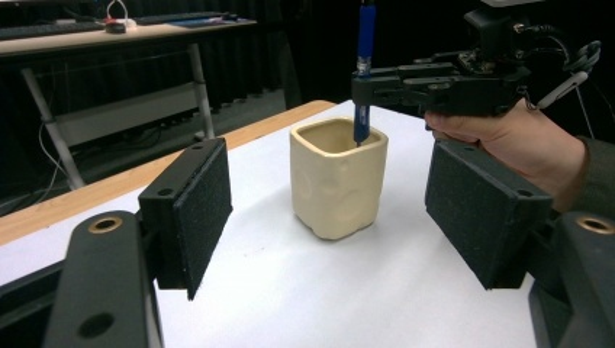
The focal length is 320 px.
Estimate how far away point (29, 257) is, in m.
0.324
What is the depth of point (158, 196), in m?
0.073
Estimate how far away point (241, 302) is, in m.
0.277
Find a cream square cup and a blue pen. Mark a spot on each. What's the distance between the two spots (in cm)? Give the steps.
Cream square cup: at (335, 168), depth ≈ 28.7 cm
Blue pen: at (361, 70), depth ≈ 27.3 cm
Difference in the image plane ≈ 8.8 cm
Depth difference = 28.7 − 27.3 = 1.4 cm
Total distance = √(difference in the image plane² + depth difference²) = √(8.8² + 1.4²) = 8.9 cm
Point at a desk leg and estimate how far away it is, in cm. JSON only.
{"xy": [48, 119], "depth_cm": 132.8}
